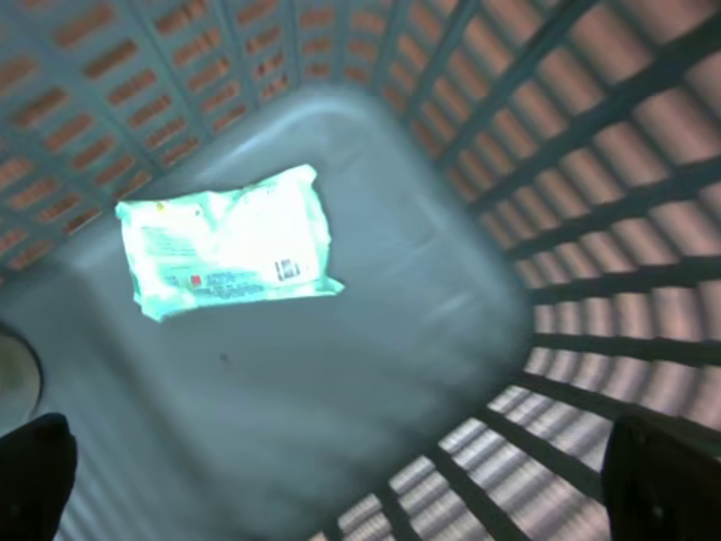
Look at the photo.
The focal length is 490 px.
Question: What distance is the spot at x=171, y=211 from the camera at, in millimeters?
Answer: The spot at x=171, y=211 has a depth from the camera of 277 millimeters.

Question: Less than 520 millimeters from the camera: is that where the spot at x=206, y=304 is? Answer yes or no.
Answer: Yes

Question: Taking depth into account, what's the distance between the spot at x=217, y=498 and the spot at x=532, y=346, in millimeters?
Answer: Measured point to point, the spot at x=217, y=498 and the spot at x=532, y=346 are 213 millimeters apart.

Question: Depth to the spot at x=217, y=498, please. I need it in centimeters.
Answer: The depth of the spot at x=217, y=498 is 29.0 centimeters.

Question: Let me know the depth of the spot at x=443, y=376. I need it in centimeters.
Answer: In this image, the depth of the spot at x=443, y=376 is roughly 30.9 centimeters.

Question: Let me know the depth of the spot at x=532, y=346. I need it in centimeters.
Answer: Relative to the camera, the spot at x=532, y=346 sits at a depth of 30.4 centimeters.

